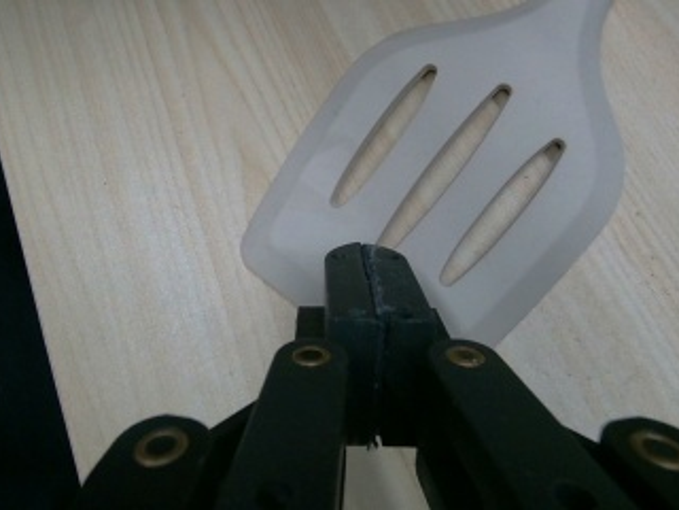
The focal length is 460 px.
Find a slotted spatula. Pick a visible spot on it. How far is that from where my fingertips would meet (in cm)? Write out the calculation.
Where the fingertips would meet: at (358, 281), depth ≈ 11.2 cm
Slotted spatula: at (512, 60), depth ≈ 12.9 cm
Forward = object depth - fingertip depth = 12.9 - 11.2 = 1.7 cm
Right of the fingertips ≈ 4.5 cm
Down from the fingertips ≈ -6.1 cm
Total distance = √(forward² + right² + down²) = √(1.7² + 4.5² + (-6.1)²) = 7.8 cm
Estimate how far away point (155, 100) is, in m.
0.14
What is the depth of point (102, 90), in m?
0.14
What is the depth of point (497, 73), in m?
0.13
